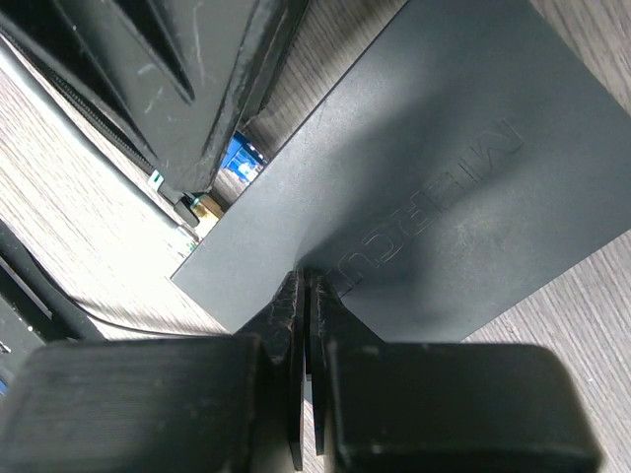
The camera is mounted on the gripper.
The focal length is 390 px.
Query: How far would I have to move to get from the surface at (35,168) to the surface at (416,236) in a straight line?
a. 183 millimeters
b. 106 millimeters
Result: a
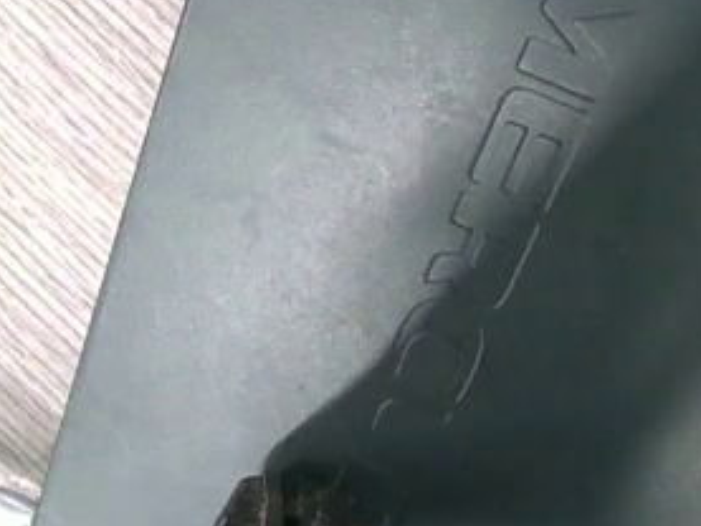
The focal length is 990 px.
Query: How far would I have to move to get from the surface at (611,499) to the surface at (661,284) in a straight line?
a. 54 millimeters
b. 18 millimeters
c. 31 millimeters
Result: c
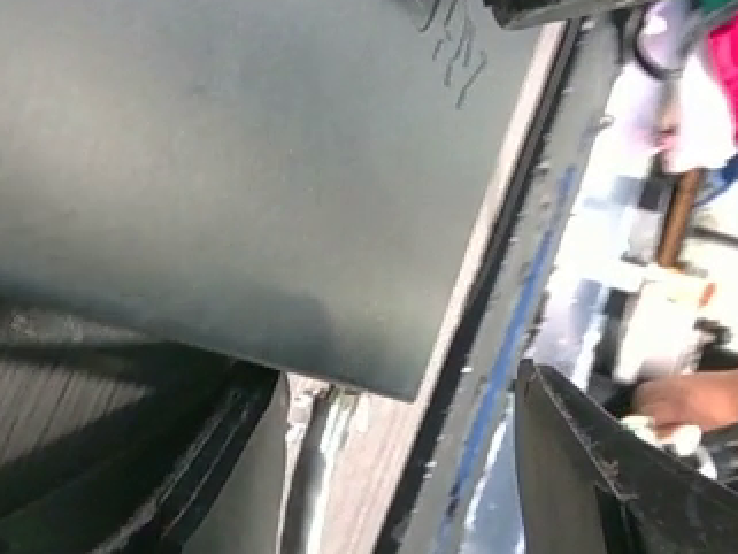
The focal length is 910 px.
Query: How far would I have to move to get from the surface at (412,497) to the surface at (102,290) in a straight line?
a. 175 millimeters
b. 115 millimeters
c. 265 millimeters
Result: c
